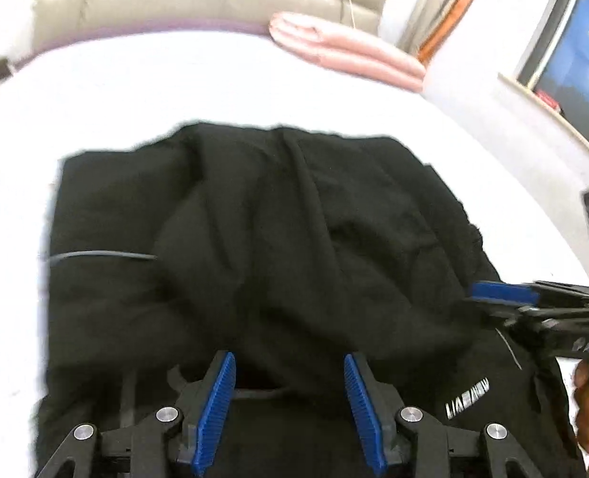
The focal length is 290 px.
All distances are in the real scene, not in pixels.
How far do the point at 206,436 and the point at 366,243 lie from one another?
165 mm

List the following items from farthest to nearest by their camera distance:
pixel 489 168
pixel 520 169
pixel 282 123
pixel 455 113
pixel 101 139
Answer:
pixel 455 113 > pixel 520 169 > pixel 489 168 > pixel 282 123 > pixel 101 139

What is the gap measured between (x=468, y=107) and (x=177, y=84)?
1738 mm

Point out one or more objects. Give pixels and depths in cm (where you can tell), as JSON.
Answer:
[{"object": "black jacket", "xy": [249, 241]}, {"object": "bed", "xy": [154, 84], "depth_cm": 58.5}]

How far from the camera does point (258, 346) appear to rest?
16.1 cm

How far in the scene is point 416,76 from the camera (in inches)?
45.09

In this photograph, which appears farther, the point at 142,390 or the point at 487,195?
the point at 487,195

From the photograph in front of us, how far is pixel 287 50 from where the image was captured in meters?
1.08

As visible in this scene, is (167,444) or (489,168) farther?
(489,168)

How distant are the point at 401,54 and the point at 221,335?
139.0 cm

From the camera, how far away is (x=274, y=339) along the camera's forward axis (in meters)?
0.16

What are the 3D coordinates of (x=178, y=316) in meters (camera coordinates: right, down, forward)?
(-0.069, 0.044, 0.161)

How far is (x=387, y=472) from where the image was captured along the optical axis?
54 millimetres

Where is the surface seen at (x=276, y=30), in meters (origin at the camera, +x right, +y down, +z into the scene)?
(-0.078, -0.972, 1.106)

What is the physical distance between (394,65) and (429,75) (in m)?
0.97

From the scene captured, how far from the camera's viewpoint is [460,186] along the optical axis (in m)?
0.62

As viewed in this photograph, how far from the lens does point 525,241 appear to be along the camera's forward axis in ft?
1.92

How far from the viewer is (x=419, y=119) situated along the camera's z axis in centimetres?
90.7
